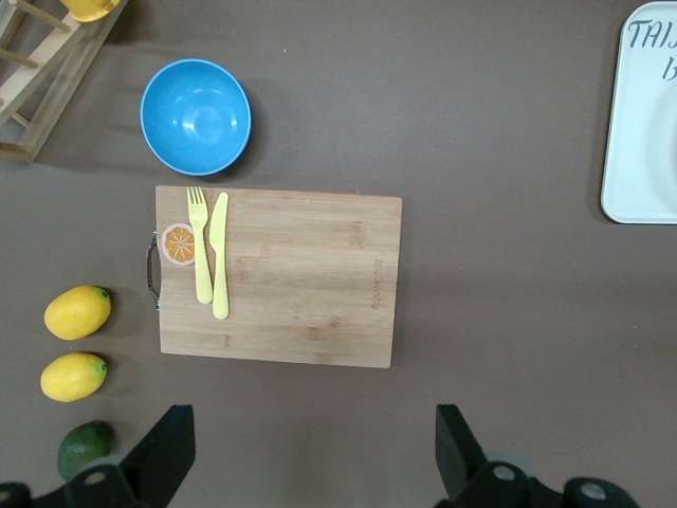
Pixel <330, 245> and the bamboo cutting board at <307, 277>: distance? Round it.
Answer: 5 centimeters
